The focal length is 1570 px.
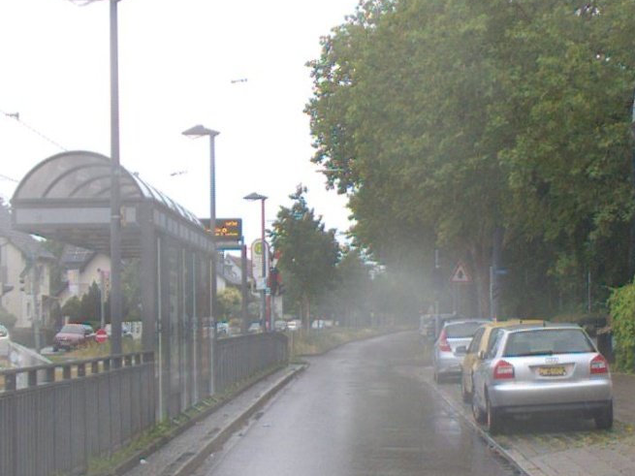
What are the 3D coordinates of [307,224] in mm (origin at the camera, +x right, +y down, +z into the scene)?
(-461, -620, 73593)

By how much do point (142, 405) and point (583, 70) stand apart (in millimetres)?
25966

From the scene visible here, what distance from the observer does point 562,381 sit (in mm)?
20778

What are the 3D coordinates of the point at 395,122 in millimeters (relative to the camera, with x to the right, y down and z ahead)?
(2249, -3146, 45170)

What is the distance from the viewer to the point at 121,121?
53.1ft

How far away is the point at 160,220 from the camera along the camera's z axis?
18.3 meters

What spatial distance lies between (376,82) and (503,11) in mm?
4677

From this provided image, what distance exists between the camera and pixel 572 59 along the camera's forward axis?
4073 cm

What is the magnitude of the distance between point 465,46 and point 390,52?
6.72 metres

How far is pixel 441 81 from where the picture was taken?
1648 inches

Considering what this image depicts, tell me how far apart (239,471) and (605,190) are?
91.5 feet

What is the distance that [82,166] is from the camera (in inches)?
761

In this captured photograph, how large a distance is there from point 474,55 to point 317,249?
31.0m

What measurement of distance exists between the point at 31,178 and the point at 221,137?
10.5 metres

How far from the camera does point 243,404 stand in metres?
26.2

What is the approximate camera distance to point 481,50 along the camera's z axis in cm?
4396

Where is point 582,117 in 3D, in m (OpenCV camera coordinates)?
(7.15, -3.08, 42.22)

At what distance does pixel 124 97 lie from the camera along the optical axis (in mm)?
16299
